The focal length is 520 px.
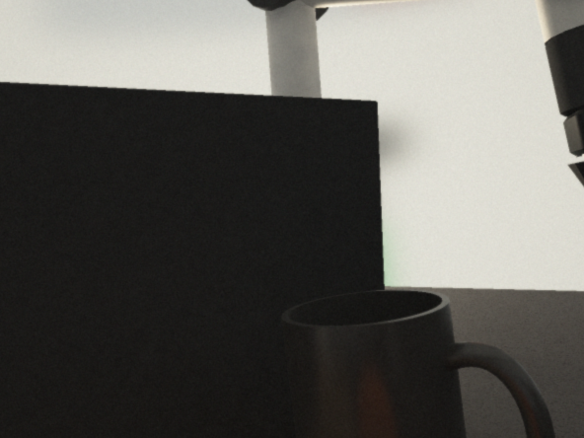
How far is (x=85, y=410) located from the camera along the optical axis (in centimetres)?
25.8

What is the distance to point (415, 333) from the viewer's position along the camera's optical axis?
7.86 inches

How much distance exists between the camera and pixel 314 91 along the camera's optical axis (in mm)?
580

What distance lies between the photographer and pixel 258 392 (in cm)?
32.1

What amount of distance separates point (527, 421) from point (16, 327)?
0.22 meters

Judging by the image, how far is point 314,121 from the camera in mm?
337

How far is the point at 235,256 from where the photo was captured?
1.002 feet

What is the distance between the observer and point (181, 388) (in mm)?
289

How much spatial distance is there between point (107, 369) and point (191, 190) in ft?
0.33

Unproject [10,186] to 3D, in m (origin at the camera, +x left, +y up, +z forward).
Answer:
(0.124, 0.014, 0.232)

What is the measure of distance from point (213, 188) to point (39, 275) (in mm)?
98

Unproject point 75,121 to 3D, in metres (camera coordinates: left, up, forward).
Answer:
(0.102, 0.046, 0.247)

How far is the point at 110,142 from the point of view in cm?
25.8

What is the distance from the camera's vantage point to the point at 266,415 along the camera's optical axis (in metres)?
0.33

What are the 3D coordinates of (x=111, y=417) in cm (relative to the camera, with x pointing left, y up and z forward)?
(9.0, -10.0, 26.6)
